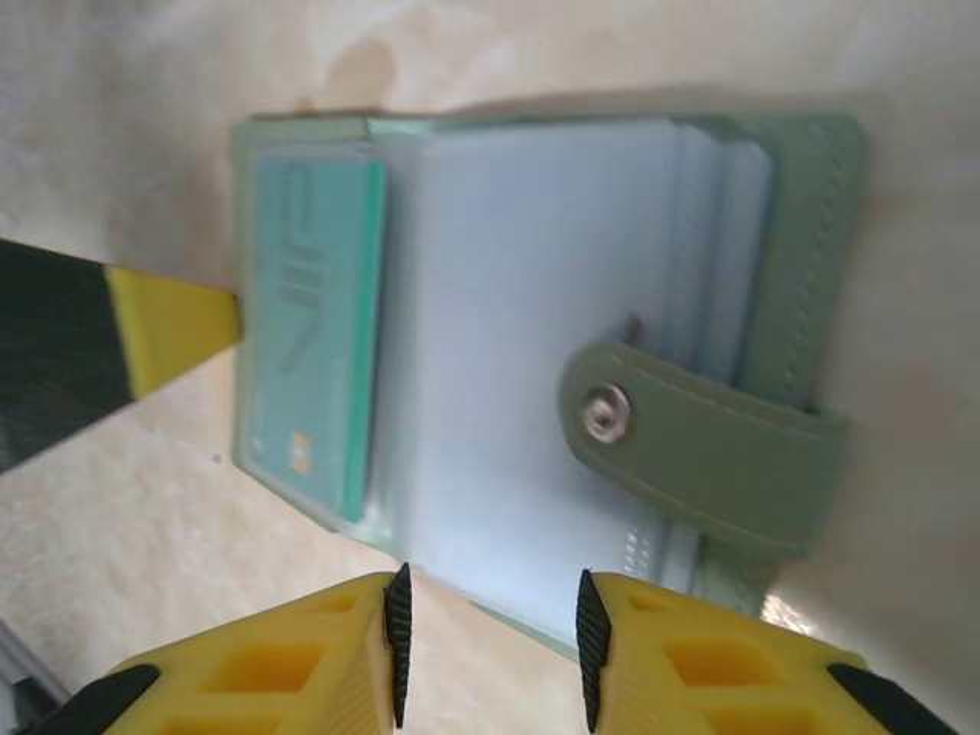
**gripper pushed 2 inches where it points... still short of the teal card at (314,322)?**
yes

